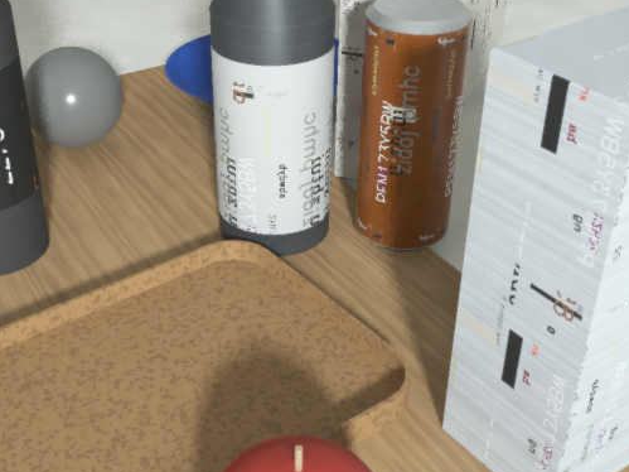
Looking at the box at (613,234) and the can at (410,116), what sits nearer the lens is the box.
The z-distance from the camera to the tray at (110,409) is 16.4 inches.
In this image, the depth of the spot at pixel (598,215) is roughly 12.0 inches.
